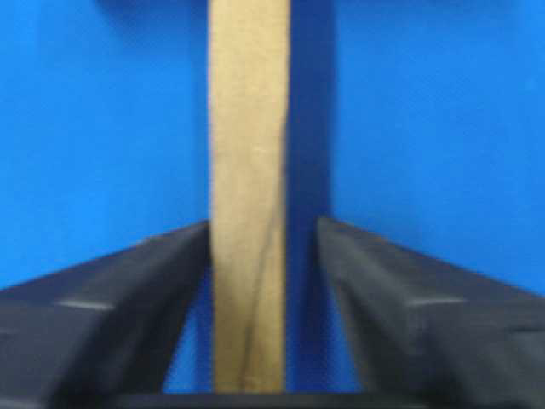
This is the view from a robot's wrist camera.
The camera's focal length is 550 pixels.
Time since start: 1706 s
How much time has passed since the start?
1706 seconds
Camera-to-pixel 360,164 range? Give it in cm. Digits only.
15.7
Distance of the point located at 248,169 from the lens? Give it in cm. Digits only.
14.2
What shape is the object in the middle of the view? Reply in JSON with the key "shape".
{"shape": "long, narrow and straight"}
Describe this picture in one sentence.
A blurry tan strip or stick runs upright over a blue surface, with the dark fingers of a gripper on either side of it near the bottom.
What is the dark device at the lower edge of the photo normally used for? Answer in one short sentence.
It is a gripper, used for grasping and holding objects.
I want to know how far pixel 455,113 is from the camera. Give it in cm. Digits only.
16.0
